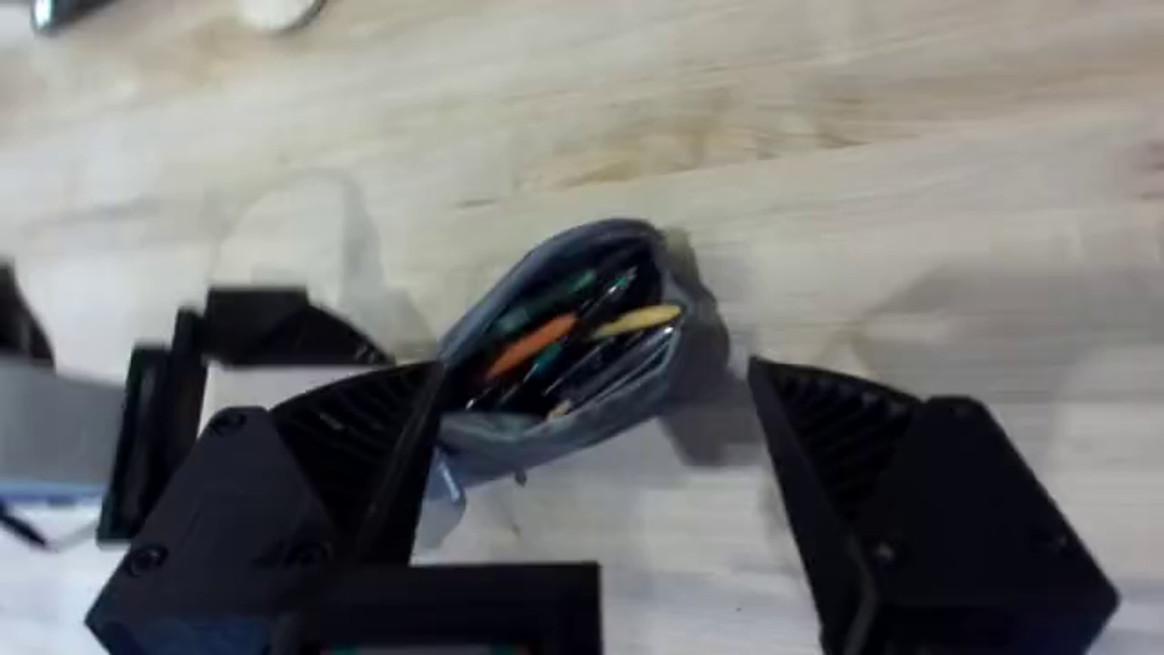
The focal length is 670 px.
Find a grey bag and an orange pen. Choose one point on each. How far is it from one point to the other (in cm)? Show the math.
Grey bag: pixel (495, 443), depth ~ 34.0 cm
Orange pen: pixel (528, 346), depth ~ 35.7 cm
Offset in the image plane ~ 5.1 cm
Depth offset = 35.7 - 34.0 = 1.7 cm
Total distance = sqrt(offset in the image plane**2 + depth offset**2) = sqrt(5.1**2 + 1.7**2) = 5.4 cm
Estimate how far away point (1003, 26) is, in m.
0.329
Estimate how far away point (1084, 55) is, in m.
0.316
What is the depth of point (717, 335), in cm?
37.6
